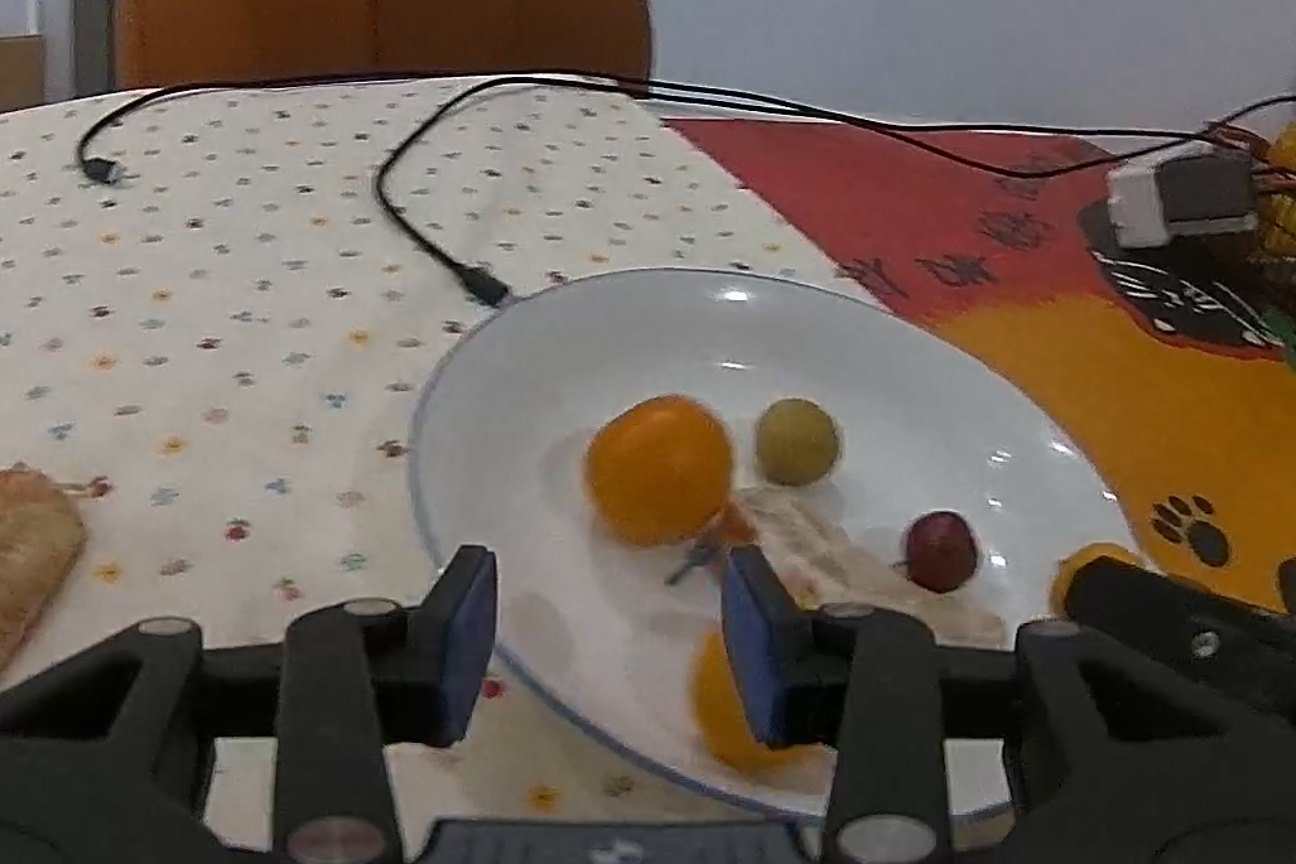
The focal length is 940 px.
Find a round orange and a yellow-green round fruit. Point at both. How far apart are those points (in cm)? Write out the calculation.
Round orange: pixel (661, 462), depth ≈ 23.8 cm
Yellow-green round fruit: pixel (795, 434), depth ≈ 28.1 cm
Offset in the image plane ≈ 4.3 cm
Depth offset = 28.1 - 23.8 = 4.3 cm
Straight-line distance = sqrt(offset in the image plane^2 + depth offset^2) = sqrt(4.3^2 + 4.3^2) = 6.1 cm
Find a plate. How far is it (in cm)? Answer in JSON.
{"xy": [935, 434], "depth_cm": 30.4}
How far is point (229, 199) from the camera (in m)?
0.384
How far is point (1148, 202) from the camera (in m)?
0.545
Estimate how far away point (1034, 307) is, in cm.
45.9
